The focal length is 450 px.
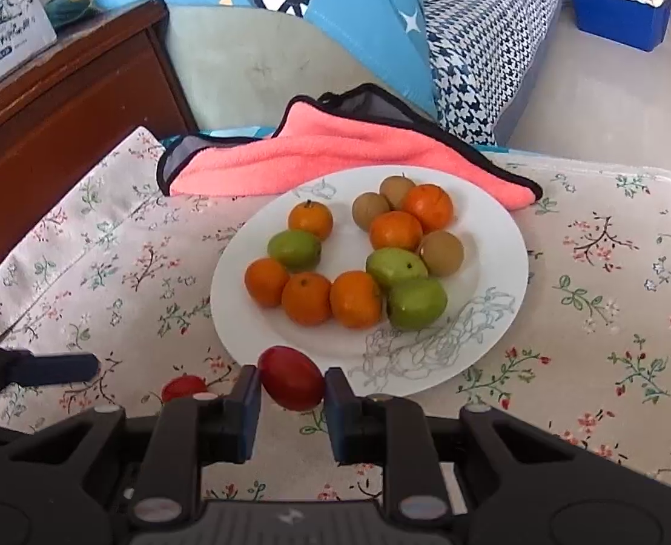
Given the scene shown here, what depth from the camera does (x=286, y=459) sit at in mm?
215

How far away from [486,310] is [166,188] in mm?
336

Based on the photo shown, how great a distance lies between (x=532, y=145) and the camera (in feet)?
3.06

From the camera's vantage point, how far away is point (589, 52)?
1.23m

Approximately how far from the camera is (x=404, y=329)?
9.64 inches

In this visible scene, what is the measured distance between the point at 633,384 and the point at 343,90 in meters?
0.36

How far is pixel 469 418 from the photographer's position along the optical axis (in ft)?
0.28

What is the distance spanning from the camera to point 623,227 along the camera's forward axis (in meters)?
0.28

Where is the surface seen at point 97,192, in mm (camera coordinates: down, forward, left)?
(-84, 417, 245)

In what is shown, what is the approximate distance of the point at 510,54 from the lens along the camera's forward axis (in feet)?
2.30

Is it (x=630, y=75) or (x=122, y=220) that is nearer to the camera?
(x=122, y=220)

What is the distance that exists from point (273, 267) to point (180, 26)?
1.205 feet

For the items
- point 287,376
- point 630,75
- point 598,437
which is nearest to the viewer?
point 287,376

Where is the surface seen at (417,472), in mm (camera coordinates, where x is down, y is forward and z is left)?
(33, 68, -14)

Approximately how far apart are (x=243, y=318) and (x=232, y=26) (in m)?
0.33

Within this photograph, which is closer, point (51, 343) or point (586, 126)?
point (51, 343)

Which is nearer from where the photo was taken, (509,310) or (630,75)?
(509,310)

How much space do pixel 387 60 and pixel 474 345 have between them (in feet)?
0.90

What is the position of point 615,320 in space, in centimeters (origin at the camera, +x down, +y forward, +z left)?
(2.9, 23.3, -17.0)

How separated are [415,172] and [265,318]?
0.16 metres

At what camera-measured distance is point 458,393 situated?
8.92 inches

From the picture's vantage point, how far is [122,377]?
0.27 m

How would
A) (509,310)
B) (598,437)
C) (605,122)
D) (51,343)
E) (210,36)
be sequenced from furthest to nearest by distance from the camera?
(605,122) > (210,36) > (51,343) > (509,310) > (598,437)
